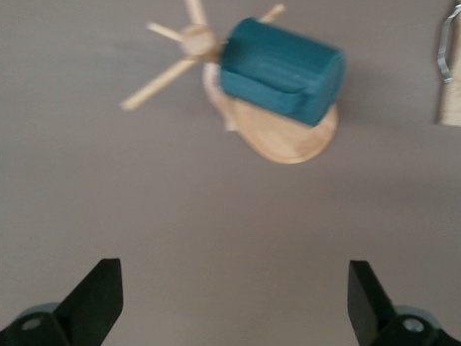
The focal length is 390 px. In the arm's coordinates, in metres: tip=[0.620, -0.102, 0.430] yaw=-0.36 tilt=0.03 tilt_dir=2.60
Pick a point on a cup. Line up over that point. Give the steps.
Cup: at (282, 71)
Going straight down, the gripper lands at: (260, 154)
Offset right in the picture ≈ 0.027 m
Offset up in the picture ≈ 0.103 m
Picture right, in the arm's axes = (cos(yaw), sin(yaw)) = (cos(-0.36), sin(-0.36)) = (0.936, -0.352)
Picture up, in the arm's axes = (-sin(yaw), cos(yaw)) = (0.352, 0.936)
Move = offset right × picture right + offset up × picture up = 0.027 × (0.936, -0.352) + 0.103 × (0.352, 0.936) = (0.062, 0.087) m
Target = tip + move = (0.620, -0.102) + (0.062, 0.087) = (0.682, -0.015) m
Length of the move = √(0.062² + 0.087²) = 0.107 m
Lined up before the move (within 0.02 m)? 0.107 ≥ 0.02, so no
